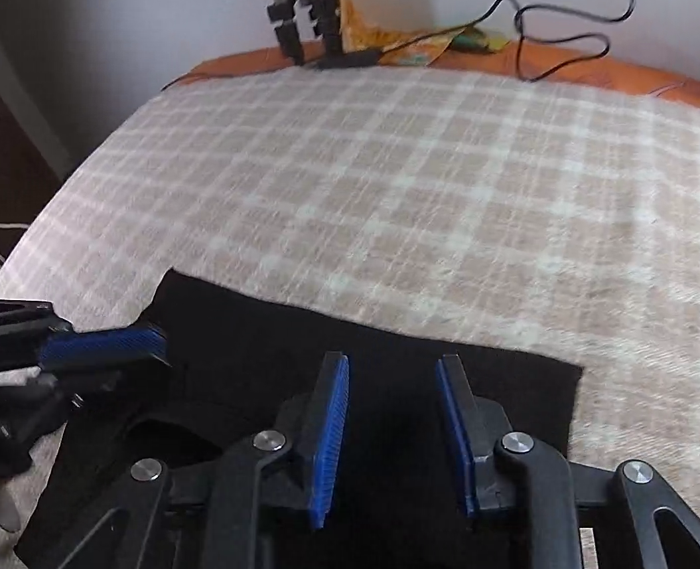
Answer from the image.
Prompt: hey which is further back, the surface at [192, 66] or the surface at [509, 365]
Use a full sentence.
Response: Between the surface at [509, 365] and the surface at [192, 66], the one that lies farther from the camera is the surface at [192, 66].

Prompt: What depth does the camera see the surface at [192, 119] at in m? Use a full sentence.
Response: Measured from the camera, the surface at [192, 119] is 0.396 m away.

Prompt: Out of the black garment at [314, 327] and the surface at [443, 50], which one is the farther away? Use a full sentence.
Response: Ranking the black garment at [314, 327] and the surface at [443, 50] by depth, the farther comes out as the surface at [443, 50].

